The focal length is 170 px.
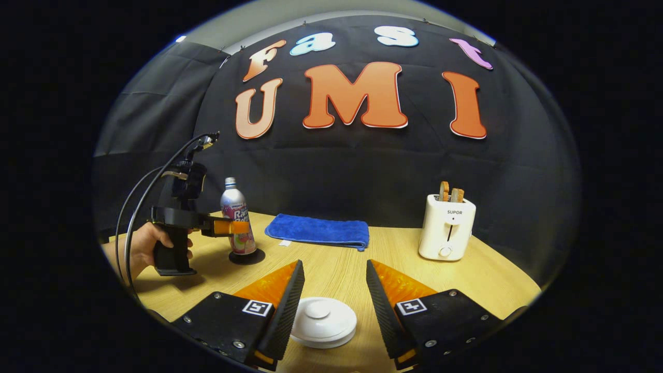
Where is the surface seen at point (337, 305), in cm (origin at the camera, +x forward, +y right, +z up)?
(15.1, 0.6, -15.5)

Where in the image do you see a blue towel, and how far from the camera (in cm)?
(318,231), 51.9 cm

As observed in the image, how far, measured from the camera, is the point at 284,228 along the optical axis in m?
0.51

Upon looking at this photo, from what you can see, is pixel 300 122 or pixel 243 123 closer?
pixel 300 122

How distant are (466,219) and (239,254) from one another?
20.75 inches

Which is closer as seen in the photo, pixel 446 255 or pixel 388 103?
pixel 446 255

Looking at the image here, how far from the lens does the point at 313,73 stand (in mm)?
497

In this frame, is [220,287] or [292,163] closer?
[220,287]

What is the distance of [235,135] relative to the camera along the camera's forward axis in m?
0.67

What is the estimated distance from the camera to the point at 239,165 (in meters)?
0.70

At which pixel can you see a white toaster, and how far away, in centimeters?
(446, 228), 29.9 centimeters

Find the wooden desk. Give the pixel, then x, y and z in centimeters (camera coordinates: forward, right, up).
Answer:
(336, 269), at (33.1, 0.8, -20.0)

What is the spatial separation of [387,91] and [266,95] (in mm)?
510

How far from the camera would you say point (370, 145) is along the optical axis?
0.52m

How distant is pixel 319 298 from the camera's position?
0.17m

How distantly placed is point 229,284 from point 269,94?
77.6 cm

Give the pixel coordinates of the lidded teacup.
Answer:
(322, 320)

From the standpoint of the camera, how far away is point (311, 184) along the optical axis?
62.2 cm

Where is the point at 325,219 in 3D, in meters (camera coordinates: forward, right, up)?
(0.642, -0.031, -0.130)

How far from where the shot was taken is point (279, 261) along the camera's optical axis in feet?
1.14

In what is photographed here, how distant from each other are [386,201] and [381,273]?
1.520 ft
